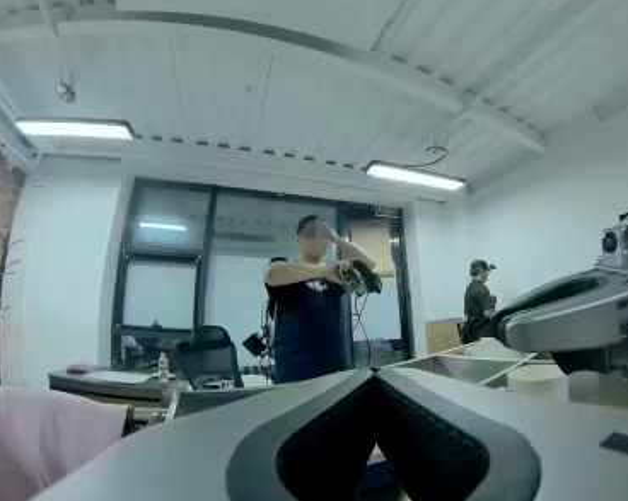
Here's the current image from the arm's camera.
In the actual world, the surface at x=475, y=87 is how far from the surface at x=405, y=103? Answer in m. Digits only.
0.71
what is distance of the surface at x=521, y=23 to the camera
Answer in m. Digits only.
1.10
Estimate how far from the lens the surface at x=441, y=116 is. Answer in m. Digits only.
2.24
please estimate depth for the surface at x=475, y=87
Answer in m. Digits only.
1.86
